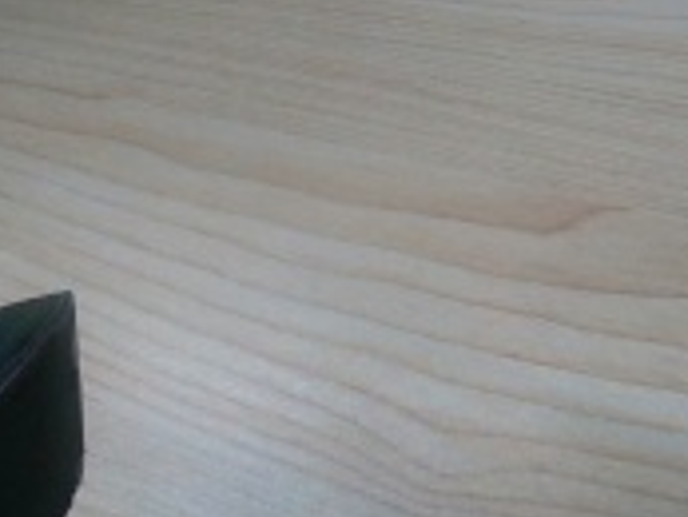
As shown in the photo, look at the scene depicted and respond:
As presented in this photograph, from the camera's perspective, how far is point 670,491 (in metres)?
0.136

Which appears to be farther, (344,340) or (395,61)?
(395,61)

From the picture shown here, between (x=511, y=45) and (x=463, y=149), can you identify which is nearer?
(x=463, y=149)

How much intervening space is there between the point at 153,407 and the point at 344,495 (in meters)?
0.040

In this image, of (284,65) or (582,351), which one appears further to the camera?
(284,65)

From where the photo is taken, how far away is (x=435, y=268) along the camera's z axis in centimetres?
17.7

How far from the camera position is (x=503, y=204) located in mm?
189

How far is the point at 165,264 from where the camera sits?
18.4cm

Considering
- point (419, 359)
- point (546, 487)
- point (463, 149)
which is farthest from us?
point (463, 149)

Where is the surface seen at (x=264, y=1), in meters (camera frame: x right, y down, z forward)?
(-0.024, -0.077, 0.265)

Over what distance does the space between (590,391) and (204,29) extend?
0.162 metres

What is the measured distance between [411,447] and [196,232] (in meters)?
0.074

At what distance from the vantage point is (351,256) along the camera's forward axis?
181mm

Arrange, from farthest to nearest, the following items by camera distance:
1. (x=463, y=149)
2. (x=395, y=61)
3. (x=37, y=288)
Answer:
(x=395, y=61)
(x=463, y=149)
(x=37, y=288)

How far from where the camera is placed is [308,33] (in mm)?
249

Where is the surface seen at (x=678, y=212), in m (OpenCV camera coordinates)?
(0.069, -0.009, 0.182)

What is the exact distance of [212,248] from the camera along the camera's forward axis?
0.187 metres

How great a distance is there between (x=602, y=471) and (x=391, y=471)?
3.4 centimetres

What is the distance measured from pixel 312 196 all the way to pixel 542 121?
0.059 metres

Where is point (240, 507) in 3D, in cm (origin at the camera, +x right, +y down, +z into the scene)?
(-1.7, 4.1, 14.0)

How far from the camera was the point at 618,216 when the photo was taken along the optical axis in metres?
0.183

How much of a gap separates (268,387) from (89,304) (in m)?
0.046

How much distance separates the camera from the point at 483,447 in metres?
0.145
